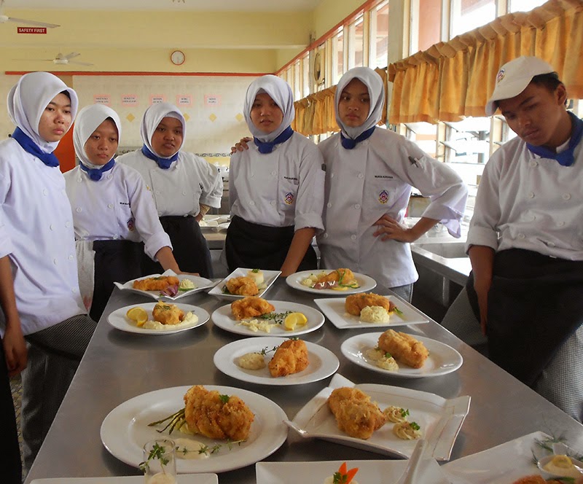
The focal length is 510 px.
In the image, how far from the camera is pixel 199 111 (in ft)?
32.8

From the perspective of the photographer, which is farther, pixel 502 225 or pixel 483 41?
pixel 483 41

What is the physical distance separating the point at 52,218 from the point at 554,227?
6.42 ft

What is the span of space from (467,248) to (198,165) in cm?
183

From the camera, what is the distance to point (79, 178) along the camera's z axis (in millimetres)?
2561

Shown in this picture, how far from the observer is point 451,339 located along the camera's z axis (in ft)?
4.72

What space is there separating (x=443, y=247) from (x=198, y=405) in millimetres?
2938

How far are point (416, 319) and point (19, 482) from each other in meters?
1.51

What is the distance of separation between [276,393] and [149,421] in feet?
0.94

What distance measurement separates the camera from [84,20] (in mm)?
7484

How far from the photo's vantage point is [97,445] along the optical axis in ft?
2.97

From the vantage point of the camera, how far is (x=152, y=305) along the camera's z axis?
170cm

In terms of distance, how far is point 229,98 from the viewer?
32.7ft

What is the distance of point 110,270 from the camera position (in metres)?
2.38

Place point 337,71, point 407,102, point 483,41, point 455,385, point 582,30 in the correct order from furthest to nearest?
point 337,71, point 407,102, point 483,41, point 582,30, point 455,385

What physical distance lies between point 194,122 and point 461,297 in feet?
28.6

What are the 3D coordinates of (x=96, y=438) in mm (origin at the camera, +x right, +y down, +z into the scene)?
(-353, 355, 925)

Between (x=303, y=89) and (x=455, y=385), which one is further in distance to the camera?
(x=303, y=89)

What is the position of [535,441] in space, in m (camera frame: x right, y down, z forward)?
(0.41, 0.34, 0.87)

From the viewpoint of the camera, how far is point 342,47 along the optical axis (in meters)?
6.80

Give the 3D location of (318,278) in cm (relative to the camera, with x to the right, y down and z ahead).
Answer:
(11, 14, 201)

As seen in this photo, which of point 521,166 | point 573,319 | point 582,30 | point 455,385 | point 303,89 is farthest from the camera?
point 303,89

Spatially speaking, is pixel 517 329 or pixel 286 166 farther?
pixel 286 166
